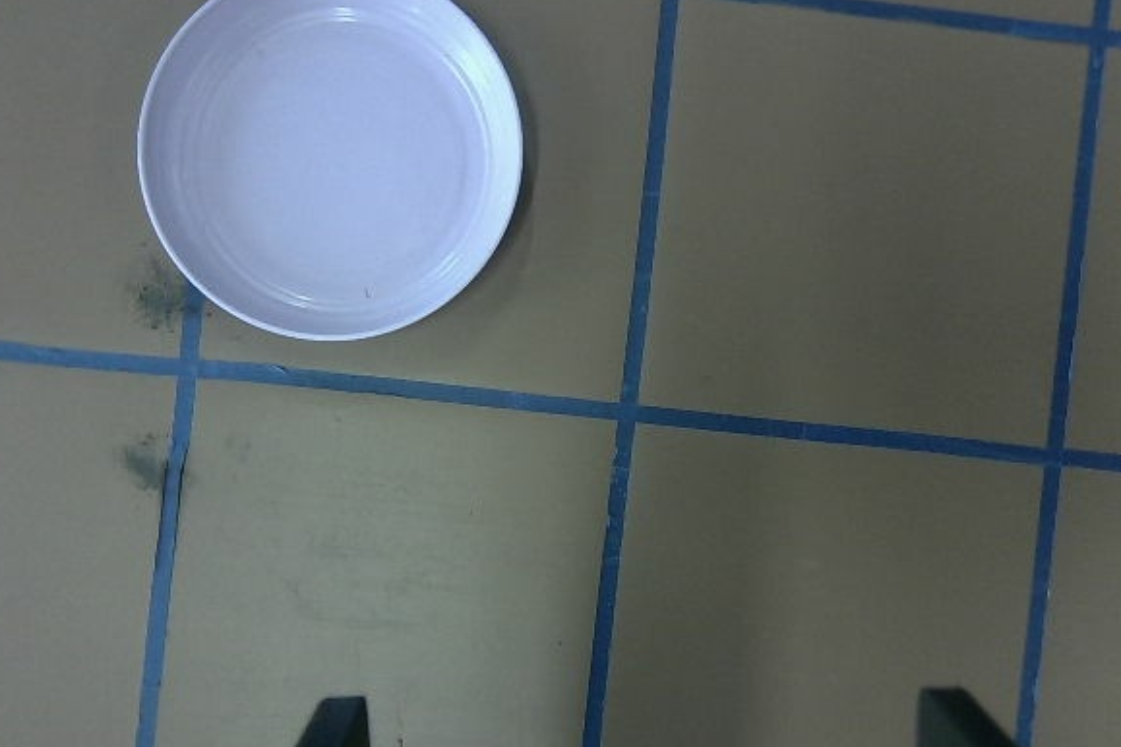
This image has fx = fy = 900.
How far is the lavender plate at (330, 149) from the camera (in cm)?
46.3
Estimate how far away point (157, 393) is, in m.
0.48
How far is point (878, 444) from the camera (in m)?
0.49
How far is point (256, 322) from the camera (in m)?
0.46
